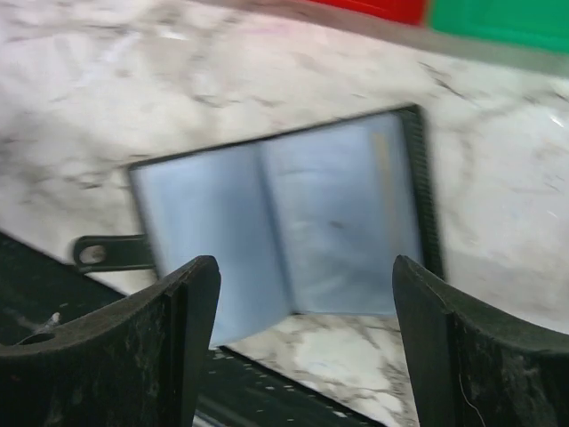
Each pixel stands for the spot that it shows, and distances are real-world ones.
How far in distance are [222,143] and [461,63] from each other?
0.425ft

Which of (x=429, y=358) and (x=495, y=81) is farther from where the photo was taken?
(x=495, y=81)

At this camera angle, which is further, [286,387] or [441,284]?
[286,387]

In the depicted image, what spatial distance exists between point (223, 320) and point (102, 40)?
179 mm

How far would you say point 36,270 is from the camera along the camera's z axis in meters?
0.315

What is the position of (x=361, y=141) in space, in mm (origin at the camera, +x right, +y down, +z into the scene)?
(38, -35, 188)

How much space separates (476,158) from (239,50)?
131mm

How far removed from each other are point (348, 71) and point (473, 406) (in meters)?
0.156

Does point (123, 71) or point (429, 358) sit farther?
point (123, 71)

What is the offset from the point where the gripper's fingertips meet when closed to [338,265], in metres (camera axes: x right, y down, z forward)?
(0.021, 0.008, 0.052)

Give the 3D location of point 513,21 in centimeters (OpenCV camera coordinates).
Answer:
(9.4, -7.9, 15.0)

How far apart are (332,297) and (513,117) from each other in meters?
0.123

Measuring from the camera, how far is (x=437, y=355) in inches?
3.53

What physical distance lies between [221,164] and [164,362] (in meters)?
0.112

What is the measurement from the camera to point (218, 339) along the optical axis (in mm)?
204

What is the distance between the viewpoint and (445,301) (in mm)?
93

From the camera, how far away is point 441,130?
0.570 feet

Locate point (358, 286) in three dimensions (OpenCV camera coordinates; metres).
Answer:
(0.039, 0.038, 0.197)

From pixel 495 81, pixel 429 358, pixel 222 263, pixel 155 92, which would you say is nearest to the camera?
pixel 429 358

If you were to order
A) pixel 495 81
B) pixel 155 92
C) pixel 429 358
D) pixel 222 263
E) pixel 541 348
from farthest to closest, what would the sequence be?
pixel 155 92 > pixel 222 263 > pixel 495 81 > pixel 429 358 > pixel 541 348

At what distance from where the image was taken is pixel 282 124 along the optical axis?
0.672 ft

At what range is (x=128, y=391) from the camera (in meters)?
0.083

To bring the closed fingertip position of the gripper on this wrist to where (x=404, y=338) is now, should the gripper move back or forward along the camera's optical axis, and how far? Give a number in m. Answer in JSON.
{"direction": "back", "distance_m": 0.022}

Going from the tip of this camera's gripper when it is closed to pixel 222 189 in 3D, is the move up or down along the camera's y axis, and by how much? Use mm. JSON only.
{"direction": "up", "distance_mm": 32}

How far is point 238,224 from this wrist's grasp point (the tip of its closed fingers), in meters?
0.060

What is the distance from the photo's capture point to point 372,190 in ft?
0.618

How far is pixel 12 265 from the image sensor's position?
0.324m
